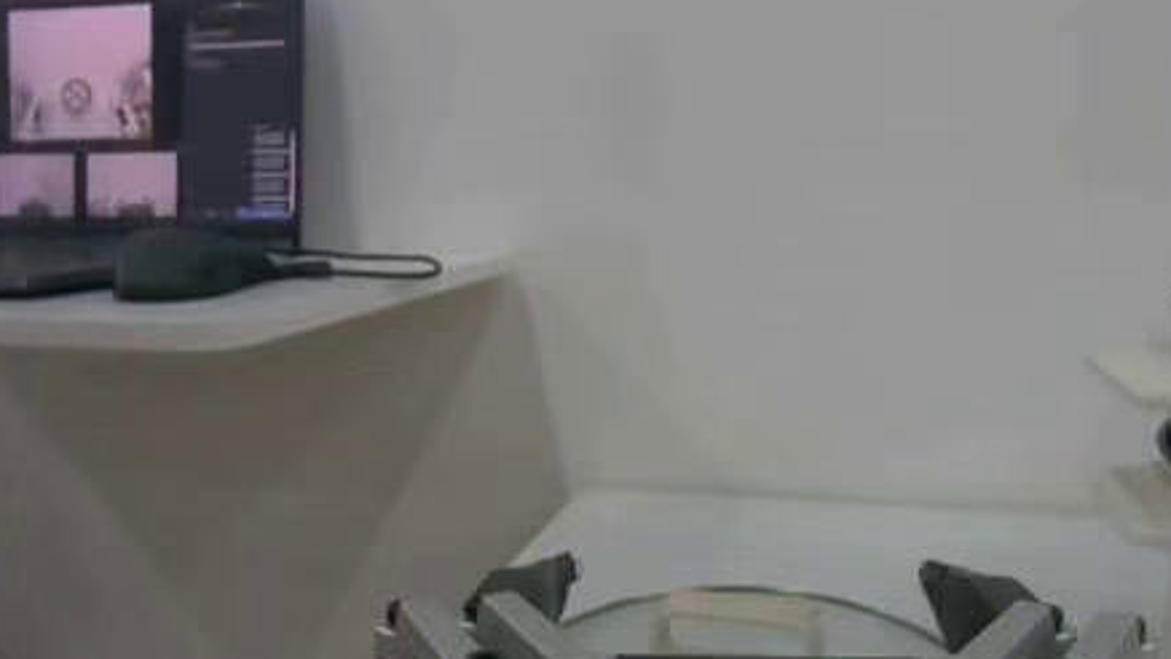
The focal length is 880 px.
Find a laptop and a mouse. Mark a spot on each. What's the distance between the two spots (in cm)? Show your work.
Laptop: pixel (132, 60), depth ~ 78.7 cm
Mouse: pixel (180, 263), depth ~ 53.1 cm
Offset in the image plane ~ 29.2 cm
Depth offset = 78.7 - 53.1 = 25.6 cm
Distance = sqrt(offset in the image plane**2 + depth offset**2) = sqrt(29.2**2 + 25.6**2) = 38.8 cm
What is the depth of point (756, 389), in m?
0.75
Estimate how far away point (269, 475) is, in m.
0.88
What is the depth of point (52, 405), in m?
0.92
